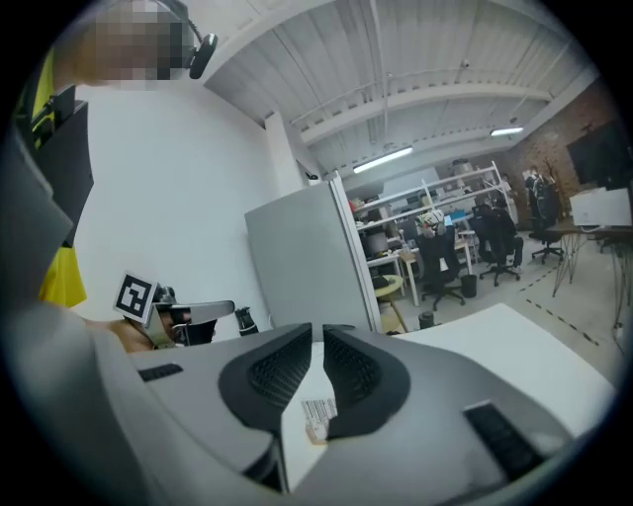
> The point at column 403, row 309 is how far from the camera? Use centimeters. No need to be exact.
193
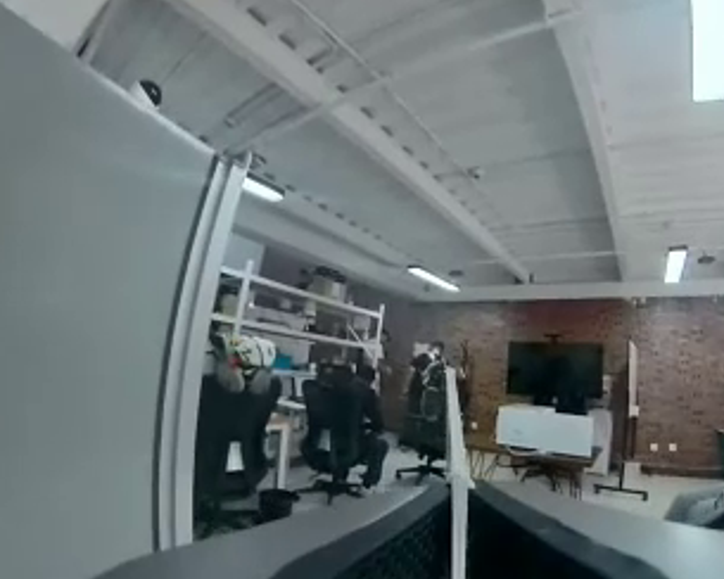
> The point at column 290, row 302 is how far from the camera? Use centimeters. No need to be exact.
429
